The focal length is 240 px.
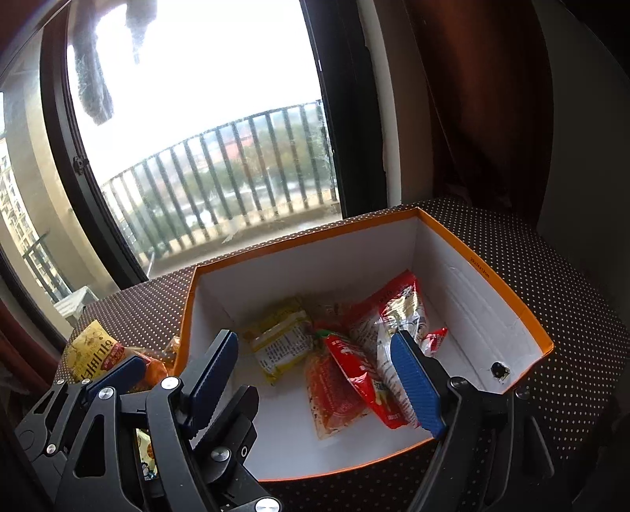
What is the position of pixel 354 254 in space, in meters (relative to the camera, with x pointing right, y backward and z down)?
(0.051, -0.300, -0.021)

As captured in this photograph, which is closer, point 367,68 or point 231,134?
point 367,68

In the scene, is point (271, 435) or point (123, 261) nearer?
point (271, 435)

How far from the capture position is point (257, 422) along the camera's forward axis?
0.22 metres

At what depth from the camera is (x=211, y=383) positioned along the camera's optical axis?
79 mm

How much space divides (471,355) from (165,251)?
0.82 meters

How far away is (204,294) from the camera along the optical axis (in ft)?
0.90

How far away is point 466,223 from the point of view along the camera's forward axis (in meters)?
0.44

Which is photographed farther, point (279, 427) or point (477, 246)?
point (477, 246)

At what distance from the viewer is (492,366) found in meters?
0.18

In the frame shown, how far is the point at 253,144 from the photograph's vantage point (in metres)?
0.56

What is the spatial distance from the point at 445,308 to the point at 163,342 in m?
0.43

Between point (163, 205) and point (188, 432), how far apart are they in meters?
0.71

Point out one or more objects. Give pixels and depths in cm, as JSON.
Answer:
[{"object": "box", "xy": [491, 284], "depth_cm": 18.0}]

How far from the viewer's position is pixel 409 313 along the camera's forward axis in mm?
224

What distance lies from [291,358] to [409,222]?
0.22 metres

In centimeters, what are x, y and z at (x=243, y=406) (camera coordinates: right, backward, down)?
(-3.2, -9.5, 6.2)

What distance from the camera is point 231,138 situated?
1.768 feet
